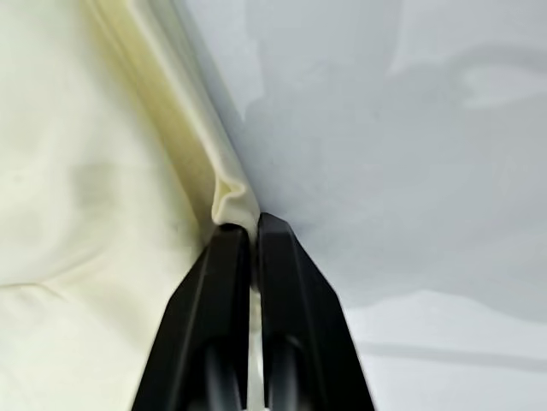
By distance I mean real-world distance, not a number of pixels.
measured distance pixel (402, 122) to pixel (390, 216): 30 mm.
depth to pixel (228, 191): 82 mm.
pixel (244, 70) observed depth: 81 mm.
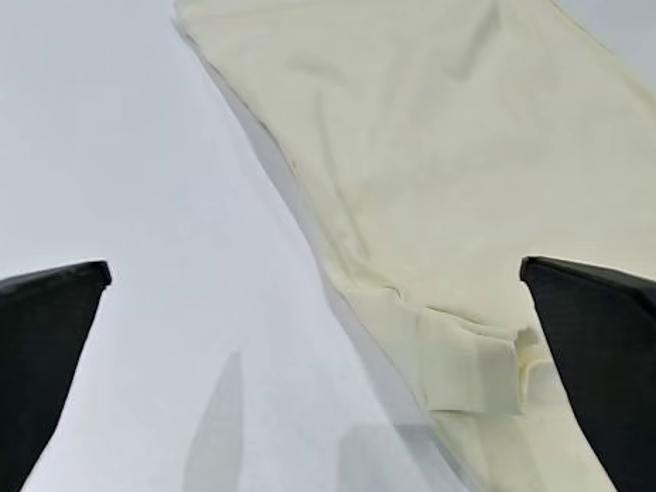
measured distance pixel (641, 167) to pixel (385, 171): 188 mm.
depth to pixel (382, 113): 277 mm.
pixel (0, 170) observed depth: 212 mm.
